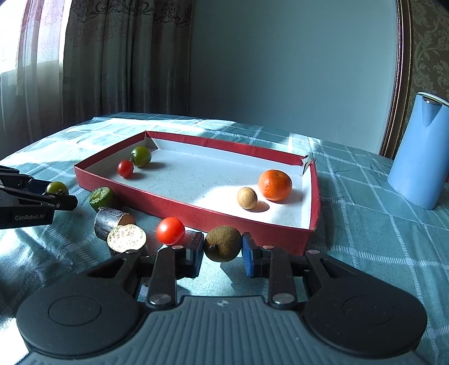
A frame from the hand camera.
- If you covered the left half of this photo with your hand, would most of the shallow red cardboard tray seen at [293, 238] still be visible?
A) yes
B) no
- A
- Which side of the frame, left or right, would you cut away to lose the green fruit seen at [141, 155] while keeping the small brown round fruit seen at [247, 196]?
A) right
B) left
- B
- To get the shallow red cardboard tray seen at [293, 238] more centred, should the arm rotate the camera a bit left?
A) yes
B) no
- B
